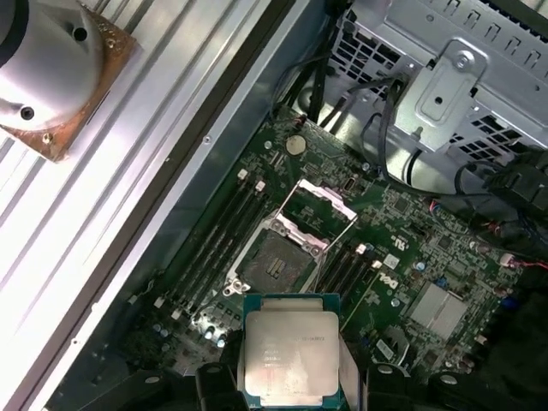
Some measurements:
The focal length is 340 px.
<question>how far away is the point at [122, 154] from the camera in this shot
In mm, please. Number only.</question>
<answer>365</answer>
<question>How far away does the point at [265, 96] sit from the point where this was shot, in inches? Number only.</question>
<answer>11.4</answer>
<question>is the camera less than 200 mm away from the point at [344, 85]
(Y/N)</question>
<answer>N.</answer>
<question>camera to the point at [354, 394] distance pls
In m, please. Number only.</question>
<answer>0.116</answer>
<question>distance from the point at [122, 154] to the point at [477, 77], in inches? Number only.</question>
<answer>13.5</answer>
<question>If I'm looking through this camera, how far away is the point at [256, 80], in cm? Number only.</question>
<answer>20.0</answer>
